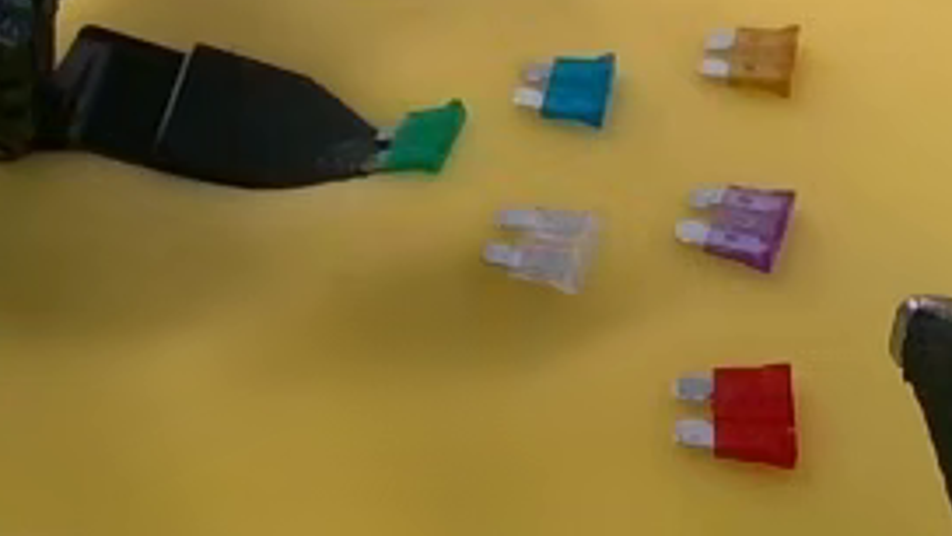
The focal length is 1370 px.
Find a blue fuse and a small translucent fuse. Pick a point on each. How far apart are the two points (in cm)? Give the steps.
Blue fuse: pixel (572, 89), depth: about 28.3 cm
Small translucent fuse: pixel (743, 54), depth: about 28.8 cm
Offset in the image plane: about 3.8 cm
Depth offset = 28.8 - 28.3 = 0.5 cm
Distance = sqrt(offset in the image plane^2 + depth offset^2) = sqrt(3.8^2 + 0.5^2) = 3.8 cm
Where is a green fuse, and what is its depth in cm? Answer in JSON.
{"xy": [425, 141], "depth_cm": 27.8}
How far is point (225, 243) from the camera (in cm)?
26.3
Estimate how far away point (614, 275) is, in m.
0.25
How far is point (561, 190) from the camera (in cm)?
26.7
